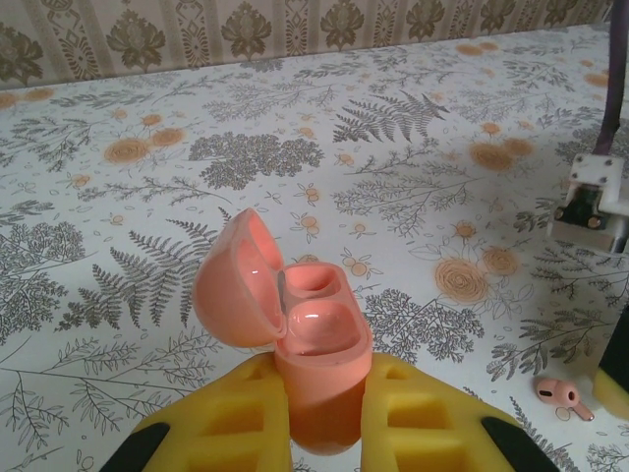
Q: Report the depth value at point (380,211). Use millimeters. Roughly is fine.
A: 336 millimetres.
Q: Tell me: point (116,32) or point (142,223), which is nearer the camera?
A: Point (142,223).
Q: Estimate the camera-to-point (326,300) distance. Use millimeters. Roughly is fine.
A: 87 millimetres.
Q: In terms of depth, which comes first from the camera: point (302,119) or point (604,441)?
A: Point (604,441).
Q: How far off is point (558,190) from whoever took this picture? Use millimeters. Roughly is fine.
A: 368 millimetres.
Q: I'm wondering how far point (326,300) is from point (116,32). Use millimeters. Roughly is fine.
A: 529 millimetres.
